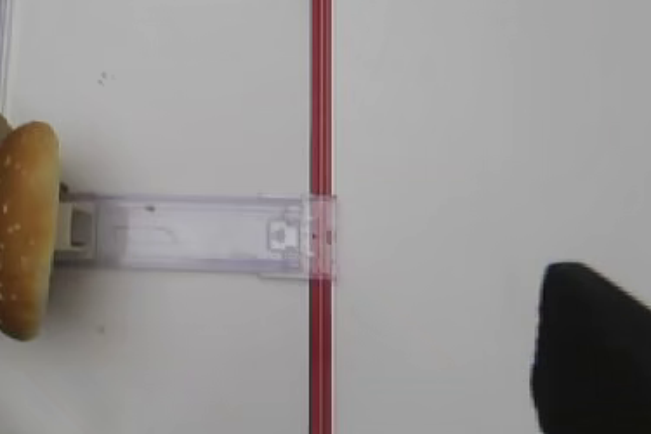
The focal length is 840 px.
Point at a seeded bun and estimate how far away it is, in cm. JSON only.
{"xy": [13, 233], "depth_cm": 32.2}
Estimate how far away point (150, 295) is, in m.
0.397
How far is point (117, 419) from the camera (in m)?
0.387
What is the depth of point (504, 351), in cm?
38.7
